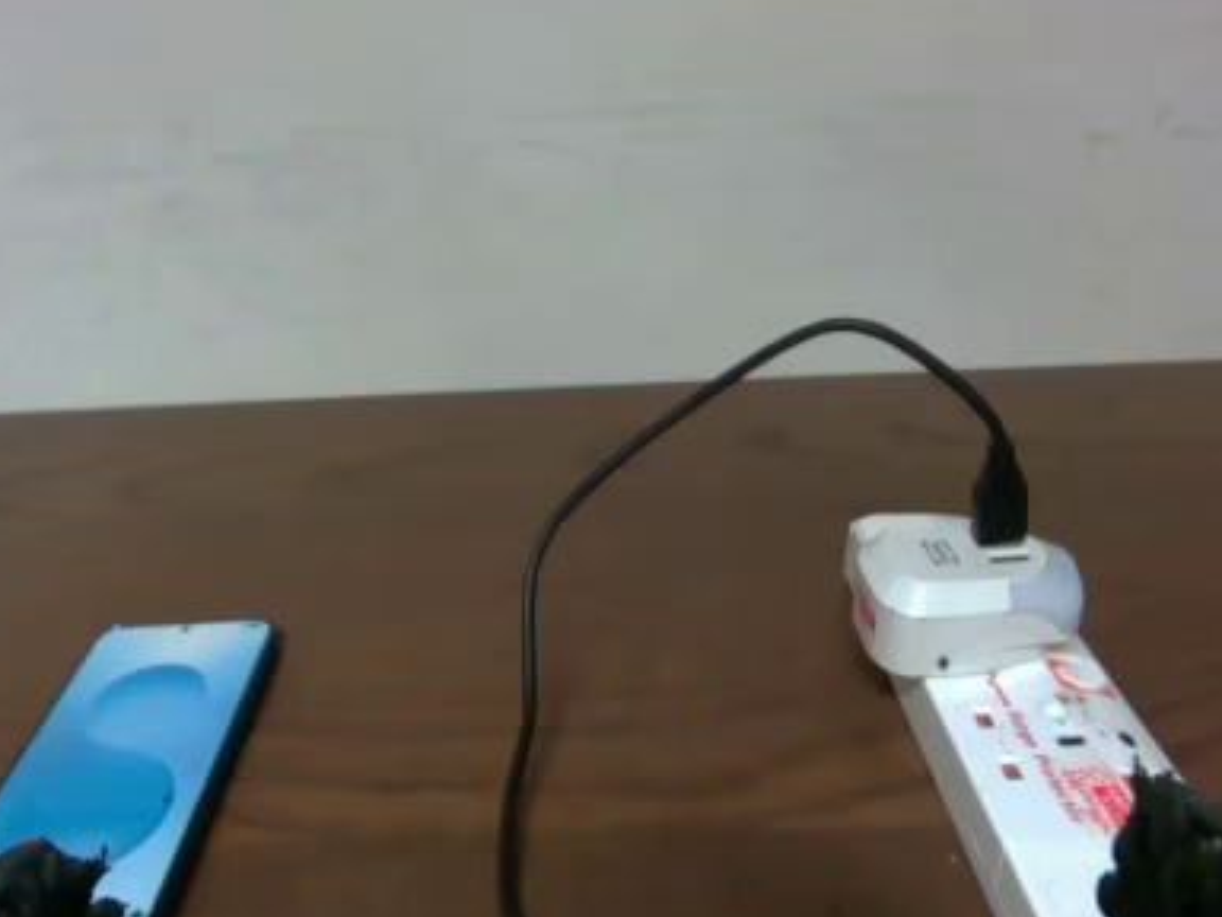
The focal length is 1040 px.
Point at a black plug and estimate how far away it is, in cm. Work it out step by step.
Location: (997, 488)
Edges: (999, 437), (999, 542)
Size in the image = 542 - 437 = 105 px
Physical size ≈ 3.7 cm
Distance = focal length · physical size / size in the image = 1040 · 3.7 / 105 = 36.6 cm
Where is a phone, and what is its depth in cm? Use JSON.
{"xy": [112, 784], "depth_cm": 33.1}
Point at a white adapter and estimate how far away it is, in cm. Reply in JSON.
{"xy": [1032, 740], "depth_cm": 31.4}
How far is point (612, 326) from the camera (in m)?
0.610
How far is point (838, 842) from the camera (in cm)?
30.8
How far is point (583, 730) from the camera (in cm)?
35.7
